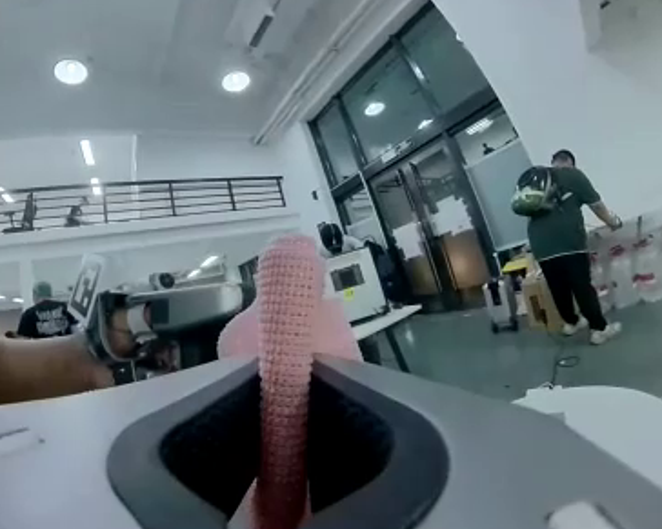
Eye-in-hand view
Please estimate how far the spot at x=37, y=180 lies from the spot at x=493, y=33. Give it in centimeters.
About 823.0 cm.

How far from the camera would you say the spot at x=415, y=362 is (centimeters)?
About 297.1 cm.

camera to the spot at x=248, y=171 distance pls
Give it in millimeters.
About 5848 mm.

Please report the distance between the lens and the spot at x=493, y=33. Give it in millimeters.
About 2545 mm.

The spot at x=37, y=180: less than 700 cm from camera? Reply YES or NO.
YES.

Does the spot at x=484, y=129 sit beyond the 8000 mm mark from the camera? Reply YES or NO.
NO.

